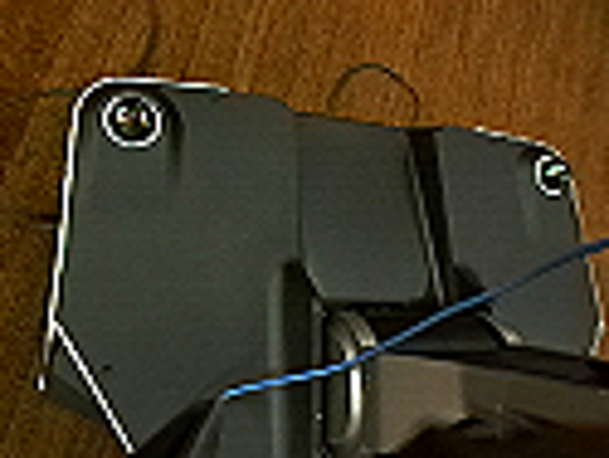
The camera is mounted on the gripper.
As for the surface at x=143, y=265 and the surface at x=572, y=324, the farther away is the surface at x=572, y=324.
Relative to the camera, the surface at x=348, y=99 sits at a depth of 86 cm.
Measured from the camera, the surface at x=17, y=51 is 65 cm away.
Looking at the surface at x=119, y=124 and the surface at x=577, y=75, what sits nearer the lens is the surface at x=119, y=124.
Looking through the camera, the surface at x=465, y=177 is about 57 cm away.
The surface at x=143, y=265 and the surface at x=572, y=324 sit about 54 cm from each other.
